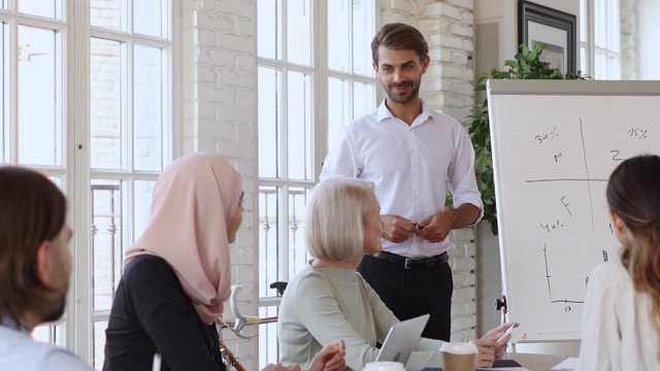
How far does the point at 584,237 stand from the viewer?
138 inches

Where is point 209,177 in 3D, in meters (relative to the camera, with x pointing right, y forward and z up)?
(-0.28, 2.13, 0.02)

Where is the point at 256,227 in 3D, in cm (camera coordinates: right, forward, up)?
(-34, 425, -19)

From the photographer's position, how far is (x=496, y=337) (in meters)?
2.47

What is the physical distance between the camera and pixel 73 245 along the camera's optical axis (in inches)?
138

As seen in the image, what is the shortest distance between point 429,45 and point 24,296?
13.5 feet

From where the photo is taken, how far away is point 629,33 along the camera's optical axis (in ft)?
24.5

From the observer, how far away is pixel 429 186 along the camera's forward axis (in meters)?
3.51

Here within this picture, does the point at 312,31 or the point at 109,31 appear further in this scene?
the point at 312,31

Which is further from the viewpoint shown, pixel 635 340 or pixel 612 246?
pixel 612 246

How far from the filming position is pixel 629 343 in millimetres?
1924

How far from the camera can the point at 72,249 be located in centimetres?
350

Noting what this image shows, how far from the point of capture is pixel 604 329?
1946mm

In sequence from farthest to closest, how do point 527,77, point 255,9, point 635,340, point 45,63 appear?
point 527,77 > point 255,9 > point 45,63 > point 635,340

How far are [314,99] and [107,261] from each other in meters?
1.45

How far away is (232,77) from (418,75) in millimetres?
885

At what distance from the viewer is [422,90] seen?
16.8 feet

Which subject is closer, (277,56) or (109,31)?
(109,31)

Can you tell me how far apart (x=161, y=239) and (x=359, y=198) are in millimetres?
666

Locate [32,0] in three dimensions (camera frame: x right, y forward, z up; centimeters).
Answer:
(-110, 339, 69)

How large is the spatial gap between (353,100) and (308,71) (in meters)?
0.37

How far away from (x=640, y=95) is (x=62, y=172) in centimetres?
229

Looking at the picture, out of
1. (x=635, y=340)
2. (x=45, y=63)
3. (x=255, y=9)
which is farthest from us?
(x=255, y=9)
